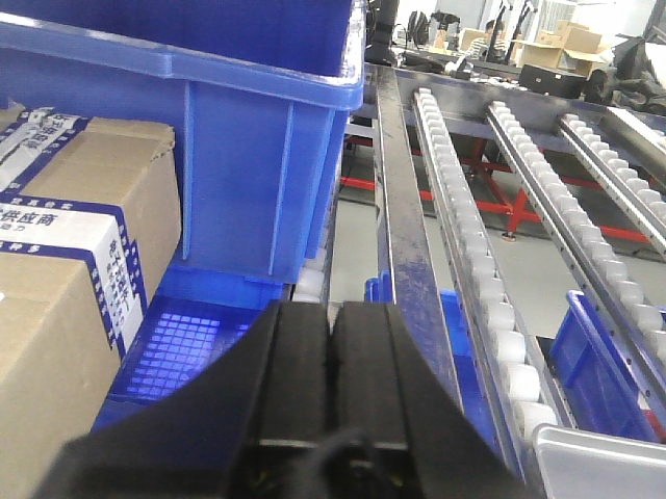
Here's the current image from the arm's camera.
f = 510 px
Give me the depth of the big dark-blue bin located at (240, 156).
Around 34.7cm.
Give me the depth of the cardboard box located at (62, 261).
Around 23.8cm.
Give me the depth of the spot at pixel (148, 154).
Around 31.2cm.
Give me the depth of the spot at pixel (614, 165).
Around 82.0cm.
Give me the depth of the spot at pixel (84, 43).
Around 29.4cm.
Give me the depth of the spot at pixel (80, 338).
Around 24.8cm.
